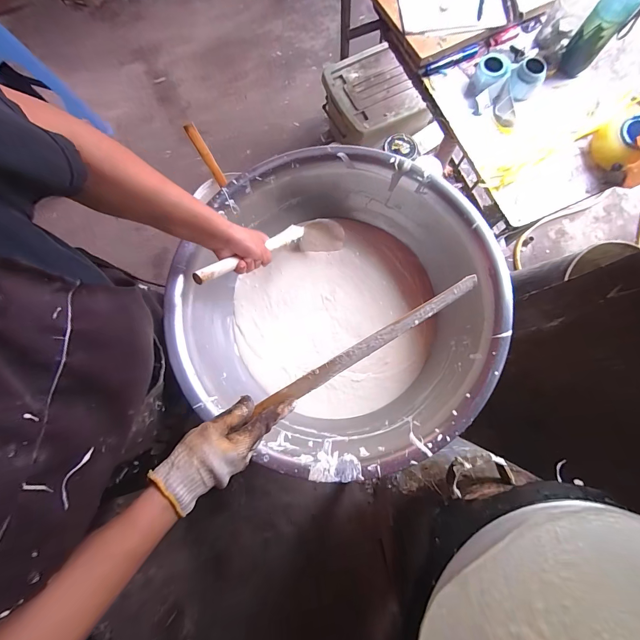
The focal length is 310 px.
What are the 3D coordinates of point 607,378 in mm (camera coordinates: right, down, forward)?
(753, 152, 796)

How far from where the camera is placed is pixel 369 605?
1071 mm

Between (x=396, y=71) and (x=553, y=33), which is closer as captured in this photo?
(x=553, y=33)

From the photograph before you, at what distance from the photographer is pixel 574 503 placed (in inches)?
14.67

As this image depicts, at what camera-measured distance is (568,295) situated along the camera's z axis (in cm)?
70.7

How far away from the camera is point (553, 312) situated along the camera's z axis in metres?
0.765

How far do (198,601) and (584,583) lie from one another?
4.089ft

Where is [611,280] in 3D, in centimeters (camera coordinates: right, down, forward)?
(59.3, -8.2, 61.4)

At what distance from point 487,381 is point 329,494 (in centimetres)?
90.6

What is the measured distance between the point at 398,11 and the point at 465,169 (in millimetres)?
781

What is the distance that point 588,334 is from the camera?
0.794 m

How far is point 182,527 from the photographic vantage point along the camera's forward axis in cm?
114.7

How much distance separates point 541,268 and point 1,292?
111.6 cm

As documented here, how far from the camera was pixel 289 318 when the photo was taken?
0.672m

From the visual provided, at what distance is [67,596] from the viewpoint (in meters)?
0.289

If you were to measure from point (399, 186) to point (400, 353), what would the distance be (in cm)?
33.1

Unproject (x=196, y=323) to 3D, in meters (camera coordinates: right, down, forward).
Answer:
(-0.215, 0.004, 0.558)

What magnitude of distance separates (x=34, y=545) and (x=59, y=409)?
4.15 inches

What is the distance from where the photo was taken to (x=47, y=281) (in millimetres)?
219

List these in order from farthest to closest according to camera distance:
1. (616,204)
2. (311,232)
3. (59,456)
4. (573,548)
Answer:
(616,204) > (311,232) > (573,548) > (59,456)

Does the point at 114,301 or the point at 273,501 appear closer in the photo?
the point at 114,301

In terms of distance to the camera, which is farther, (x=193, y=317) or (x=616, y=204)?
(x=616, y=204)

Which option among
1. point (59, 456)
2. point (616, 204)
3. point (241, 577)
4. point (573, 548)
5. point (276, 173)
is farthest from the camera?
point (616, 204)
